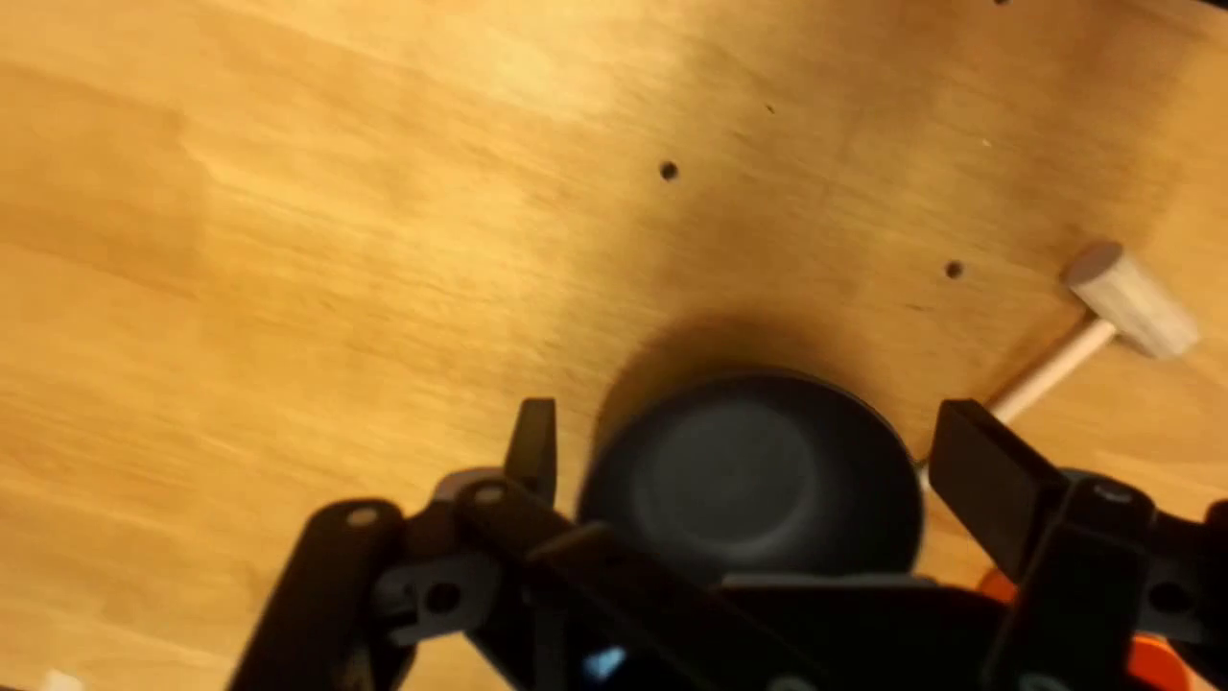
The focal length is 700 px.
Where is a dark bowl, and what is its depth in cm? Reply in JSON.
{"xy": [752, 481], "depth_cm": 40.4}
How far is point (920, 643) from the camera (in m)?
0.09
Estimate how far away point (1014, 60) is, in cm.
33.9
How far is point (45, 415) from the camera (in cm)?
41.3
